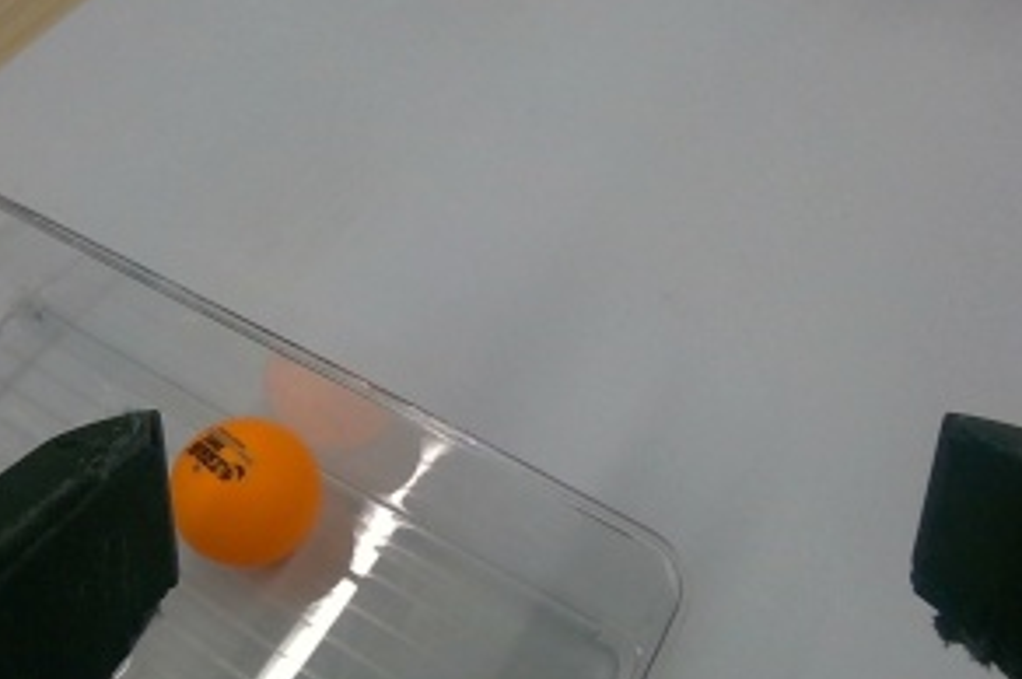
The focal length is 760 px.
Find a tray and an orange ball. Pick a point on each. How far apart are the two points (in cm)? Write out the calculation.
Tray: pixel (407, 670), depth ≈ 20.7 cm
Orange ball: pixel (246, 481), depth ≈ 19.6 cm
Gap across the image ≈ 6.7 cm
Depth gap = 20.7 - 19.6 = 1.1 cm
Total distance = sqrt(gap across the image^2 + depth gap^2) = sqrt(6.7^2 + 1.1^2) = 6.8 cm
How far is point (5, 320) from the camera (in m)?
0.284
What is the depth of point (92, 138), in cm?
32.9
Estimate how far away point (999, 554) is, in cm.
7.8
